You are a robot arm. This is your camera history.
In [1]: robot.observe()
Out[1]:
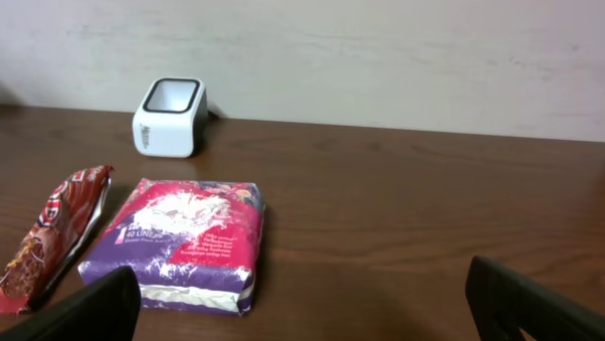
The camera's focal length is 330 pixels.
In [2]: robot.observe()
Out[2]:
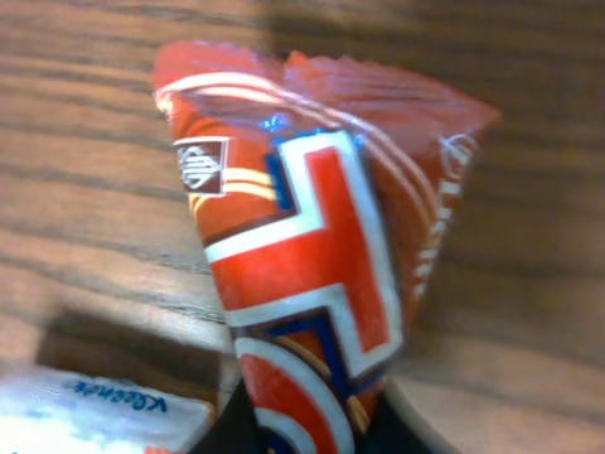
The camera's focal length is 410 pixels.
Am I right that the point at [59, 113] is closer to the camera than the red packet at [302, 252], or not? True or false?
false

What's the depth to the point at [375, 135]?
2.9 inches

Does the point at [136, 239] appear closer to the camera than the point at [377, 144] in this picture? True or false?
false

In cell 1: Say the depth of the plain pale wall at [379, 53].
20.7 inches

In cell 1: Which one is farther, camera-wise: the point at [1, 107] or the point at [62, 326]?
the point at [1, 107]

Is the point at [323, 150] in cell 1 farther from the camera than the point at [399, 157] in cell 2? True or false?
true

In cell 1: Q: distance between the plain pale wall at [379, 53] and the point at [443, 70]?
4.3 inches

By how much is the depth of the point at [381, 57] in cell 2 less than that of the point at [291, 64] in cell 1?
17.4 inches

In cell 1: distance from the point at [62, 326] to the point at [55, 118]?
25.7 inches

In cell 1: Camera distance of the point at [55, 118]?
22.5 inches

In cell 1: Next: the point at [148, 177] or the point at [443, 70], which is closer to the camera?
the point at [148, 177]

